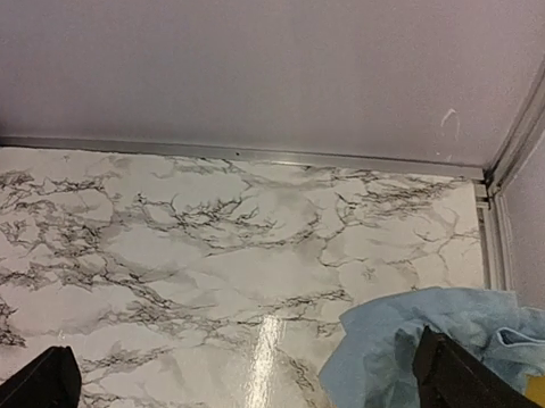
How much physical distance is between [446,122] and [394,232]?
157 millimetres

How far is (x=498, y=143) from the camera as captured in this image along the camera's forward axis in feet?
1.580

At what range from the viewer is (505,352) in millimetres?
253

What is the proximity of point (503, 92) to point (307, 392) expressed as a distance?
0.410 metres

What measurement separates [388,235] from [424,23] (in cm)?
25.3

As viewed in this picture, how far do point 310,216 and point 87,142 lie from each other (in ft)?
1.256

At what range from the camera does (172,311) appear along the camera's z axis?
438 mm

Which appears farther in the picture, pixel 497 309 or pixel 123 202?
pixel 123 202

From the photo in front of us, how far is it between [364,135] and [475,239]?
20.1 centimetres

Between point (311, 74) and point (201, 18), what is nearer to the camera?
point (201, 18)

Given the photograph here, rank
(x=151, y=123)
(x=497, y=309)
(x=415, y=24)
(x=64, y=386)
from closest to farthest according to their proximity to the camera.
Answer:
(x=64, y=386) → (x=497, y=309) → (x=415, y=24) → (x=151, y=123)

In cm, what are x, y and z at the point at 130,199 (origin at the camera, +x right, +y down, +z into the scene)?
(-19.9, -0.5, 52.5)

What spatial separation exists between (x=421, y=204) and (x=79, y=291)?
45.8 centimetres

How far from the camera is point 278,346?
16.19 inches

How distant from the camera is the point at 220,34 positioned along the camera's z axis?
405mm

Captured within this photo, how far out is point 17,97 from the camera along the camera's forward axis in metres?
0.533

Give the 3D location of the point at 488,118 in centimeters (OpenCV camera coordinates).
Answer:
(28.2, -10.4, 44.8)

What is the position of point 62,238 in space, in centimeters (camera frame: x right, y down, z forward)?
(-29.4, 5.2, 49.6)

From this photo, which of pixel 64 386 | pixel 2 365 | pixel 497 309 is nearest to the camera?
pixel 64 386

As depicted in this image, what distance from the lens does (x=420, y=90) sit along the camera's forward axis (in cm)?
43.1

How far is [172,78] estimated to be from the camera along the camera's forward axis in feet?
1.546

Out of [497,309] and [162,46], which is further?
[162,46]

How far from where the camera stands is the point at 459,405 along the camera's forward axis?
76mm
